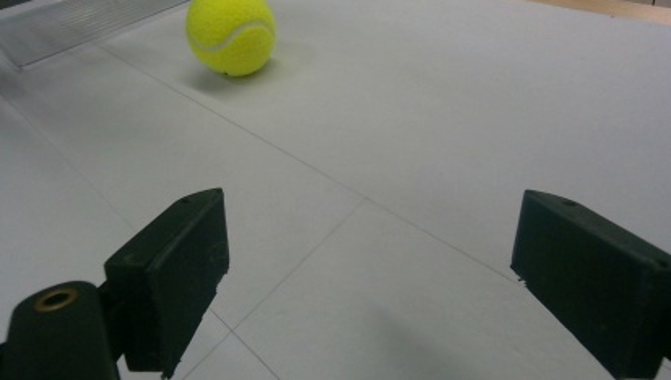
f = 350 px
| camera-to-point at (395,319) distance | 149 mm |
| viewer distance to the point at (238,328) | 150 mm |
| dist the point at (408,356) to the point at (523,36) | 291 mm |
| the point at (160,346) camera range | 66 mm |
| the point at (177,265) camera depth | 70 mm |
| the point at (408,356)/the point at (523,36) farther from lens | the point at (523,36) |
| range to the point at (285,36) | 334 mm |
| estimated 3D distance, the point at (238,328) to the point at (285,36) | 275 mm |
